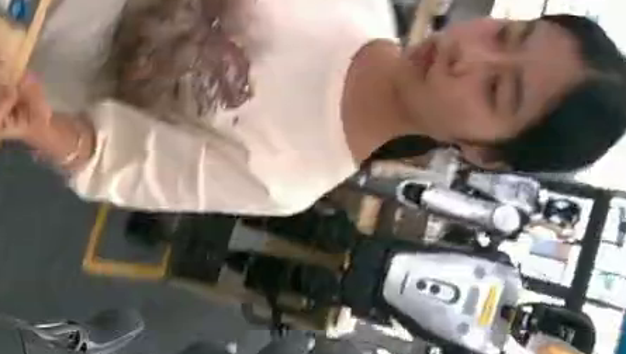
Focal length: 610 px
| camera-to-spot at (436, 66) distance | 28.0 in |
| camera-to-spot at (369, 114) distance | 30.9 in |
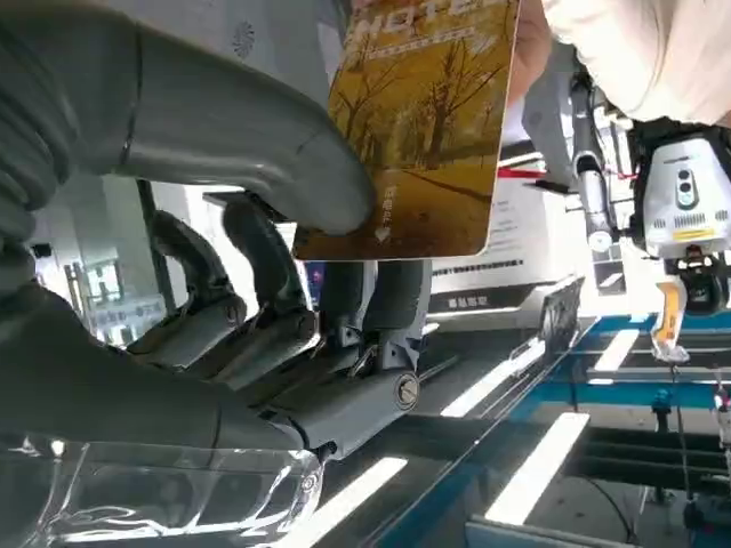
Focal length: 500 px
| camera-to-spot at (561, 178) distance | 130.8 in |
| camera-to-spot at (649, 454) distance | 127.4 in |
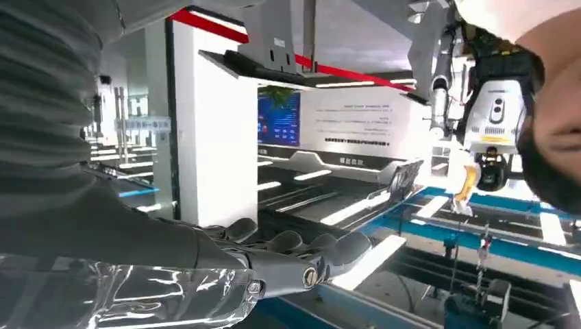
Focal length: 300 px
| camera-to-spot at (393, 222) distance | 191.2 in |
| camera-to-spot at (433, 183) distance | 256.3 in |
